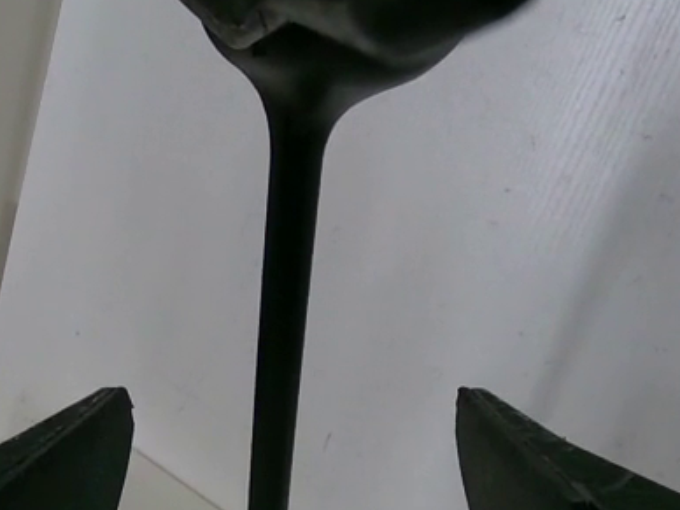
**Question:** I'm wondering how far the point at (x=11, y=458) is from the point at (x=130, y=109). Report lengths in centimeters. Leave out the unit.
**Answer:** 34.5

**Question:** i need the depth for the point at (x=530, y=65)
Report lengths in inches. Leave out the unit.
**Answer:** 12.0

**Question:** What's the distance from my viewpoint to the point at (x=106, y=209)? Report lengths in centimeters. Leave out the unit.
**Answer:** 42.1

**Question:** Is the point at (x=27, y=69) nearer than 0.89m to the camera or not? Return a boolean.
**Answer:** True

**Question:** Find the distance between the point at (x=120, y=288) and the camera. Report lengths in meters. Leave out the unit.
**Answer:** 0.418

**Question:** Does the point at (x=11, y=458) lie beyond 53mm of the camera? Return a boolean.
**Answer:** True

